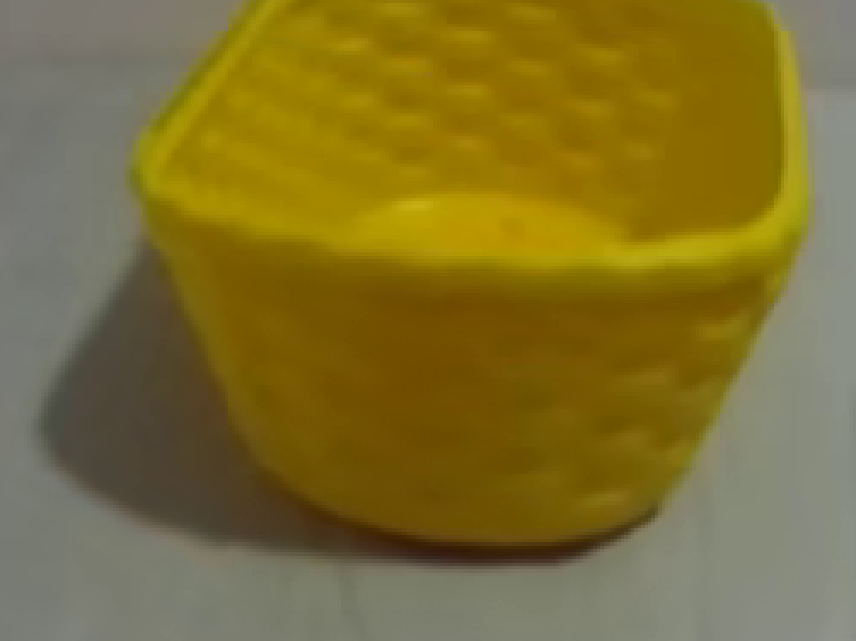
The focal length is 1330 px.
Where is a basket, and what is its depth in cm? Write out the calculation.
Location: (482, 393)
Edge pixels: (151, 243), (803, 243)
Size in the image = 803 - 151 = 652 px
True size ≈ 17.5 cm
Distance from the camera = focal length × true size / size in the image = 1330 × 17.5 / 652 = 35.7 cm
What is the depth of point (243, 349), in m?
0.361
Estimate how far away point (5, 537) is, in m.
0.399
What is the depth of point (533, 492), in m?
0.382
